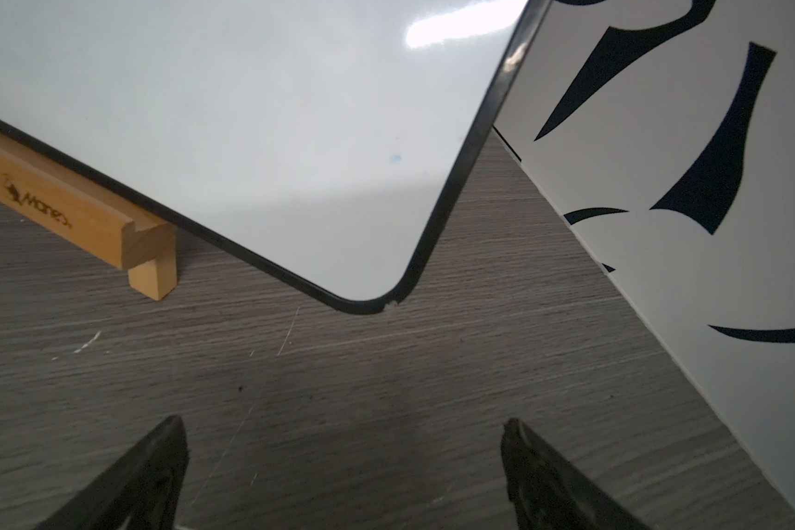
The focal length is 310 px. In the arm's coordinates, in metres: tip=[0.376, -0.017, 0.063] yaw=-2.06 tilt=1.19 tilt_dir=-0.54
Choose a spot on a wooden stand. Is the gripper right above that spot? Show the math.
Wooden stand: pixel (124, 235)
Where the gripper would land: (345, 466)
Gap right in the image ≈ -0.098 m
Gap up in the image ≈ 0.062 m
Image right, in the arm's axes = (cos(yaw), sin(yaw)) = (cos(-2.06), sin(-2.06)) = (-0.470, -0.883)
Image up, in the arm's axes = (-sin(yaw), cos(yaw)) = (0.883, -0.470)
Move = gap right × image right + gap up × image up = -0.098 × (-0.470, -0.883) + 0.062 × (0.883, -0.470) = (0.101, 0.057) m
Target = tip + move = (0.376, -0.017) + (0.101, 0.057) = (0.477, 0.040) m
Distance to move = √(0.101² + 0.057²) = 0.116 m
Lined up (within 0.02 m)? 0.116 ≥ 0.02, so no
